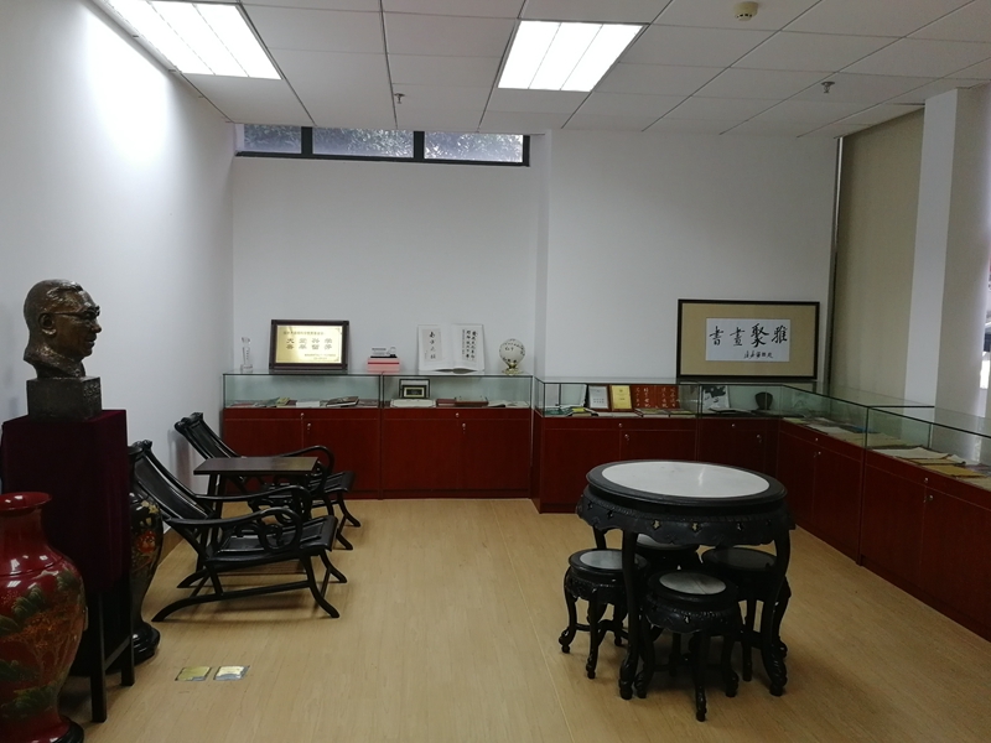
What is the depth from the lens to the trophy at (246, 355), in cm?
566.0
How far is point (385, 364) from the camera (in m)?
5.722
